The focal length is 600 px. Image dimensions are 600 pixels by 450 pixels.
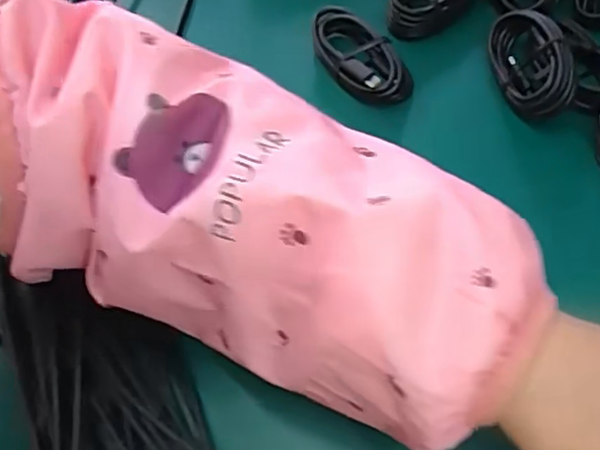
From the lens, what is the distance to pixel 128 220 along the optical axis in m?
0.226

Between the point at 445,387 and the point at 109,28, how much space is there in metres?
0.179

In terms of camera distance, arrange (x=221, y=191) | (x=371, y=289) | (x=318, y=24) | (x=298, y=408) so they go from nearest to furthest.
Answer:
(x=371, y=289)
(x=221, y=191)
(x=298, y=408)
(x=318, y=24)

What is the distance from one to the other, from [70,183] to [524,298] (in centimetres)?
17.2

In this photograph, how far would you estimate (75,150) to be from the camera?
0.233m

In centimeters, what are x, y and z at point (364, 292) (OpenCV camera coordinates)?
(2.1, 2.2, 19.0)

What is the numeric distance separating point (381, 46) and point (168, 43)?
0.597 ft

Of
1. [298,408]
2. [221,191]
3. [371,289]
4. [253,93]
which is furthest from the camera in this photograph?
[298,408]

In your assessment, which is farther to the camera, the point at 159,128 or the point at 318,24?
the point at 318,24

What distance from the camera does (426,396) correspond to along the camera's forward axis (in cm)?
18.3

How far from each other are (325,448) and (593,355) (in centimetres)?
14.9

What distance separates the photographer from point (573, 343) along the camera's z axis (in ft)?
0.633

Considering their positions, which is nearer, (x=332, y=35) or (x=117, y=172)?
(x=117, y=172)

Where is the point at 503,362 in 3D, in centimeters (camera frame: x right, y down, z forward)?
(6.6, 4.5, 18.4)

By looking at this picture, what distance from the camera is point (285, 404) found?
0.299 m

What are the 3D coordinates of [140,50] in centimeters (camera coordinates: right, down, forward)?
(-5.7, -6.3, 23.5)

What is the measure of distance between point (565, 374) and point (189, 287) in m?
0.147

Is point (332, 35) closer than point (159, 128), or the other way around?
point (159, 128)

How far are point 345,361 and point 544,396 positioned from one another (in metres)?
0.068

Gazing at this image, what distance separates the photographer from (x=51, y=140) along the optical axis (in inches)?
9.00

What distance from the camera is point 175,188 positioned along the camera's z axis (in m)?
0.225

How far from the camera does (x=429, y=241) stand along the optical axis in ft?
0.627

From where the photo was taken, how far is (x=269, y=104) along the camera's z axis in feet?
0.750
